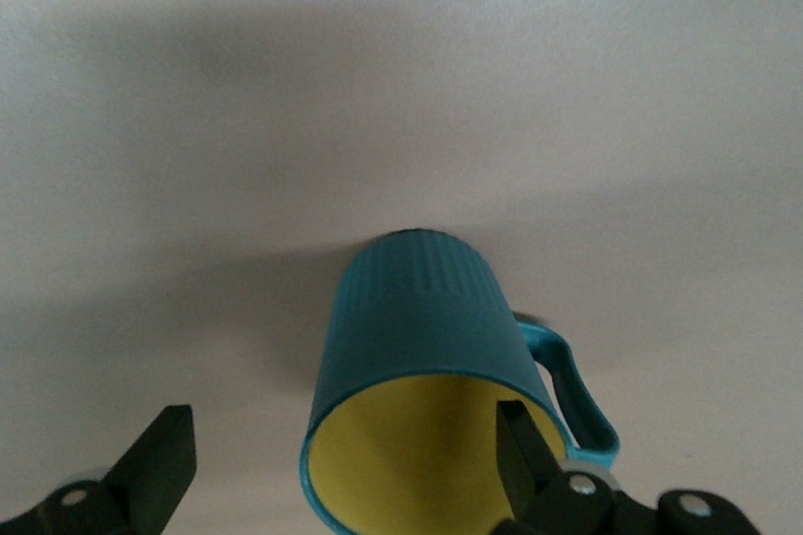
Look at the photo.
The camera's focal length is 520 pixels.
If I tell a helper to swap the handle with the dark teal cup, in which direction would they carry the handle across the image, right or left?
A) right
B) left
B
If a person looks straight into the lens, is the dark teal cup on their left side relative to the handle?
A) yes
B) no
B
